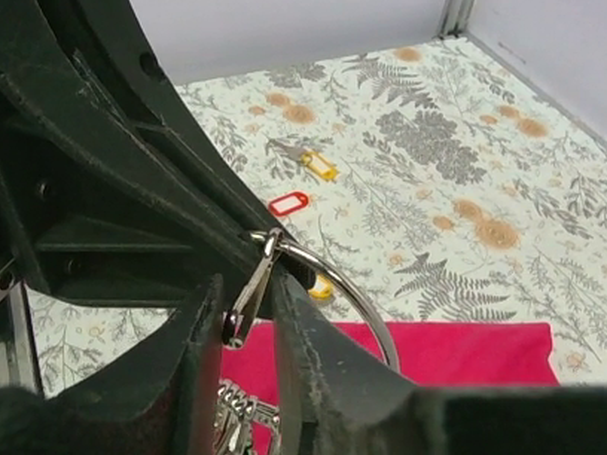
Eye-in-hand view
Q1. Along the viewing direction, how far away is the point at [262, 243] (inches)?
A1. From where the picture was taken, the point at [262, 243] is about 6.5 in away.

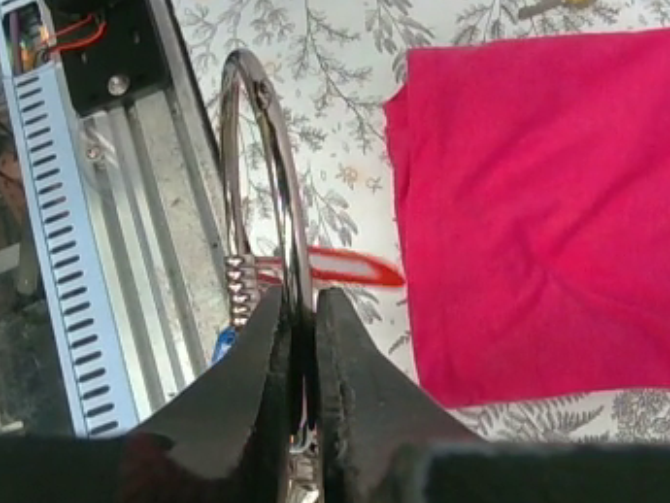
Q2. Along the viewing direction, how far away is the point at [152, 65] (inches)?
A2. From where the picture was taken, the point at [152, 65] is about 19.9 in away.

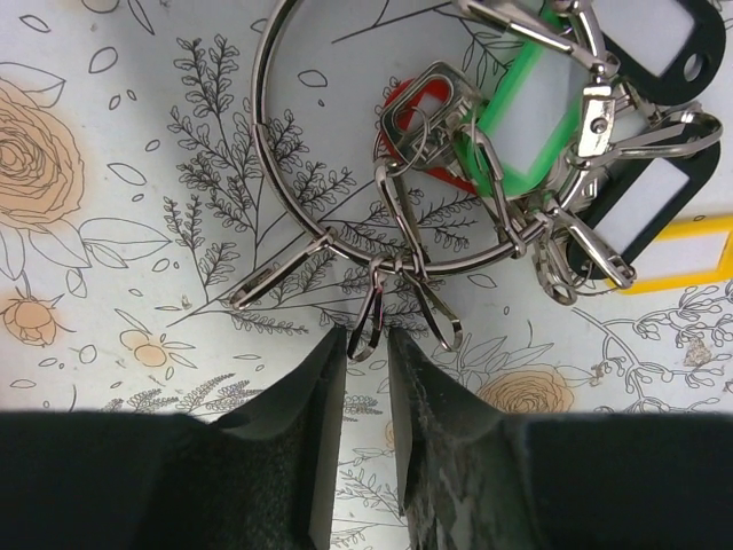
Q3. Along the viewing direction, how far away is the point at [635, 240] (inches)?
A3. From where the picture was taken, the point at [635, 240] is about 5.1 in away.

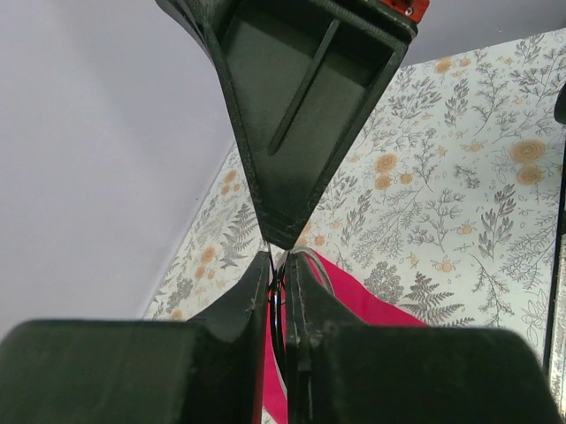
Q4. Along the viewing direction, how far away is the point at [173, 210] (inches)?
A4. From where the picture was taken, the point at [173, 210] is about 32.9 in away.

